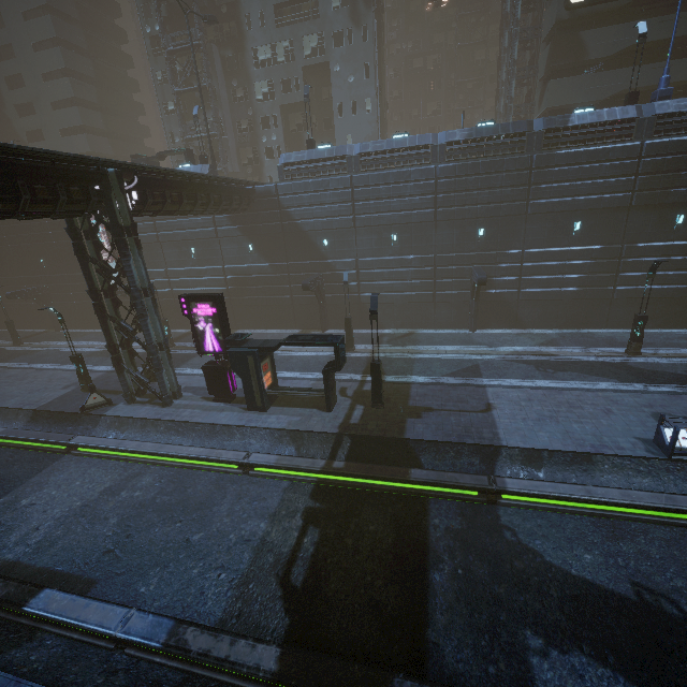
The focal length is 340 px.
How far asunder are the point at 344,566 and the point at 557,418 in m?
11.2

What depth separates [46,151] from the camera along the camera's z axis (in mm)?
11758

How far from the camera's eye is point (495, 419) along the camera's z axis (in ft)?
51.3

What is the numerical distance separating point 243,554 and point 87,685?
174 inches

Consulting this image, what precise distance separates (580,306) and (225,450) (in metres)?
25.4

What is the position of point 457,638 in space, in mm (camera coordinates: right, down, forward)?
(2912, 7506, 8750)

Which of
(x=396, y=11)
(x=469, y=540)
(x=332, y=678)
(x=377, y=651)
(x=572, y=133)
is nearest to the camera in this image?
(x=332, y=678)

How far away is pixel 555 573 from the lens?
1005 centimetres

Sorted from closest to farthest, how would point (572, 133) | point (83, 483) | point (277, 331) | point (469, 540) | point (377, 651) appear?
point (377, 651)
point (469, 540)
point (83, 483)
point (572, 133)
point (277, 331)

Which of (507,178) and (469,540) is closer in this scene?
(469,540)

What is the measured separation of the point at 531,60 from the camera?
35562 millimetres

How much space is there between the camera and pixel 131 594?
34.4 ft

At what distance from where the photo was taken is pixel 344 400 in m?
18.2

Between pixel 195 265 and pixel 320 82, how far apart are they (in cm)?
2683

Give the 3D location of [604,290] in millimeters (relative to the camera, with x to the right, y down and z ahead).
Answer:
(18155, -3691, 23859)

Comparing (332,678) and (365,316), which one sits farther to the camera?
(365,316)

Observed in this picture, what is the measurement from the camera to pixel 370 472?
13.5 meters

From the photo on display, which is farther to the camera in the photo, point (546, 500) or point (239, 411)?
point (239, 411)

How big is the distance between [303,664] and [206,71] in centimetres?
4680

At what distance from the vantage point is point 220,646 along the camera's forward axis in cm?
835

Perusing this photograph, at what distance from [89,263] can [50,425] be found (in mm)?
9827

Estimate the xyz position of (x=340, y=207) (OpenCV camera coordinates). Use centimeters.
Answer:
(-20, -1031, 2608)

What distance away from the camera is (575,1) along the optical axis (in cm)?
2725
